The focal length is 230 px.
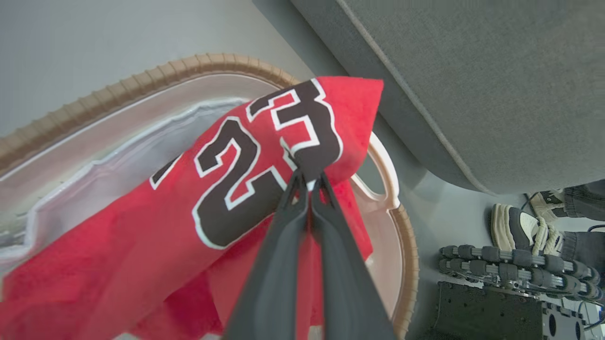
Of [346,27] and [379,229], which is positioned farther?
[346,27]

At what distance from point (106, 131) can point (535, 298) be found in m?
0.45

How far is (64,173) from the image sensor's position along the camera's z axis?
11.4 centimetres

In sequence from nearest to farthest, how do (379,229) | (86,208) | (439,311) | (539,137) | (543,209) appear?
(86,208) < (379,229) < (539,137) < (439,311) < (543,209)

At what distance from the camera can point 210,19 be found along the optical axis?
1.048ft

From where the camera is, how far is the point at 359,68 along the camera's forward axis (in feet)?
1.05

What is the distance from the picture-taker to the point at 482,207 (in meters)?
0.55

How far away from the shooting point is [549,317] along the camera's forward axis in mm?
241

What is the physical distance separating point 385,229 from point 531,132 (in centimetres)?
20.1

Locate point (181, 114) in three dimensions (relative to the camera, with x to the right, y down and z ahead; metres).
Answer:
(-0.080, -0.032, 0.152)

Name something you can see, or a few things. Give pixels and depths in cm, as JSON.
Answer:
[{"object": "shoe", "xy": [515, 227], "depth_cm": 48.8}]

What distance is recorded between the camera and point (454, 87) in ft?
0.84

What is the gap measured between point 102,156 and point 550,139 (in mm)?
395

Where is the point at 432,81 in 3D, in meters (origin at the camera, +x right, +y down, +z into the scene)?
(0.152, -0.094, 0.266)

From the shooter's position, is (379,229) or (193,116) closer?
(193,116)

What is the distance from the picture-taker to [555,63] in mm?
196

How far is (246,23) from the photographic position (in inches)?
13.67

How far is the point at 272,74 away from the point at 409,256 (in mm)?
178
